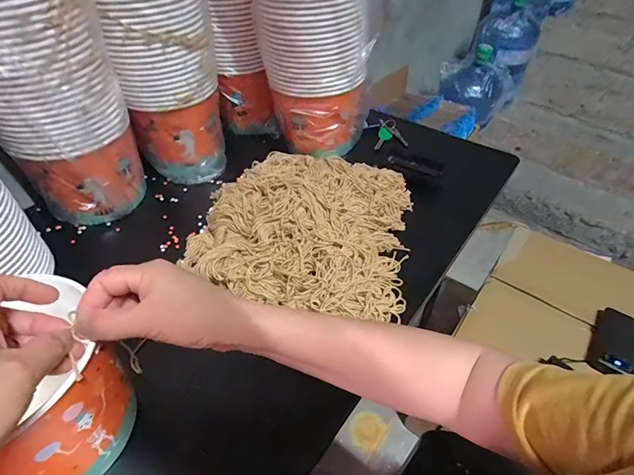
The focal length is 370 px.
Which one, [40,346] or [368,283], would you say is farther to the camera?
[368,283]

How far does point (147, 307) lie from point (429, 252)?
0.622 meters

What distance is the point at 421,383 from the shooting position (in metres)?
0.313

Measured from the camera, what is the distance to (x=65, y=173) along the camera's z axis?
1.664 ft

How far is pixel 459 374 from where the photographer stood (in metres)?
0.317

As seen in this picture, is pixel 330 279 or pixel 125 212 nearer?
pixel 330 279

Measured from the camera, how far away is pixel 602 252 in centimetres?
170.2

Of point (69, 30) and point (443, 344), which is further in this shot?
point (69, 30)

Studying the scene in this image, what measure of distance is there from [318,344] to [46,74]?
0.408 meters

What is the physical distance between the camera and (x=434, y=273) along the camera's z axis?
0.795 meters

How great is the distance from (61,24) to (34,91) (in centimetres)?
7.9

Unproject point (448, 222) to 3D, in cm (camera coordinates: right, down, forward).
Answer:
(25.0, -2.8, 70.6)

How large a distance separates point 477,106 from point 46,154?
1542 millimetres

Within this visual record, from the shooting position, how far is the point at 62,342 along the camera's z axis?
25.3 cm

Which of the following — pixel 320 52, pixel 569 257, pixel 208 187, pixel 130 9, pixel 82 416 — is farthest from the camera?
pixel 569 257

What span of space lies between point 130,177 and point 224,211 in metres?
0.172

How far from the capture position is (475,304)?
831mm

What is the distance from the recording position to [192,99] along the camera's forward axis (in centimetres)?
57.3

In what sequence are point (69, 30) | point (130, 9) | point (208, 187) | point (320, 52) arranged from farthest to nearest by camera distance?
point (208, 187), point (320, 52), point (130, 9), point (69, 30)

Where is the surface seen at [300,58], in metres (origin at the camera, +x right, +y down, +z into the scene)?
(-0.026, -0.283, 0.589)

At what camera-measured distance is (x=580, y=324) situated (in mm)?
817

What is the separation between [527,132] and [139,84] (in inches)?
73.77

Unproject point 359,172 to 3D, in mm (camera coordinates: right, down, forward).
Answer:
(66, -99, 572)
